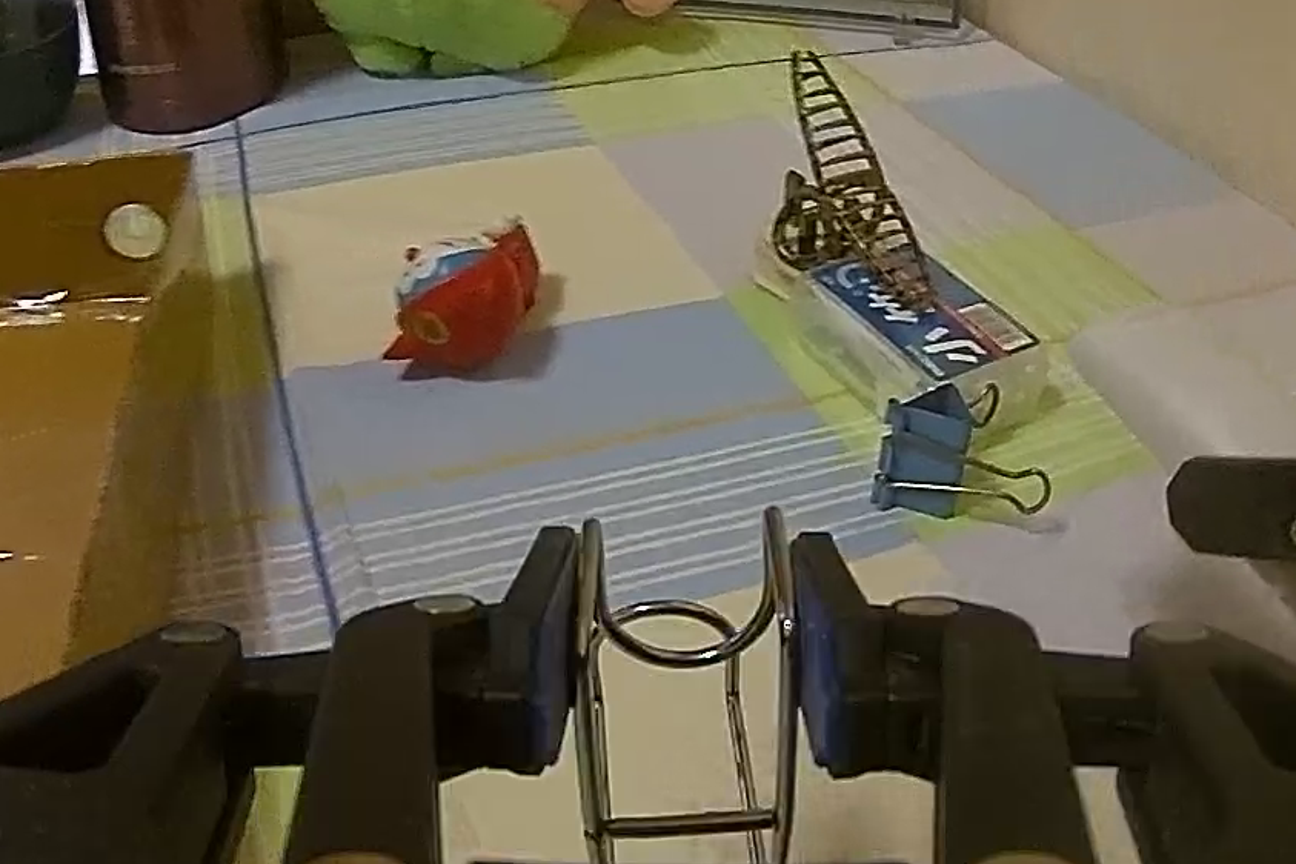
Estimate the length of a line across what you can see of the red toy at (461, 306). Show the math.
Actual span ≈ 4.7 cm
Edges: (444, 242), (478, 370)
Span in pixels = √((478 − 444)² + (370 − 242)²) = 132 px
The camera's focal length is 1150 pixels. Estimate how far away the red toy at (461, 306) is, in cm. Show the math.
Distance from the camera = focal length × actual span / span in pixels = 1150 × 4.7 / 132 = 40.9 cm
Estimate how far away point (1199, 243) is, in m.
0.498
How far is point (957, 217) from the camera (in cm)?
51.4
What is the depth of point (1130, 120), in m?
0.610
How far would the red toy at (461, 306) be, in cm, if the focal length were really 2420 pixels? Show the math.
Distance from the camera = focal length × actual span / span in pixels = 2420 × 4.7 / 132 = 86.2 cm
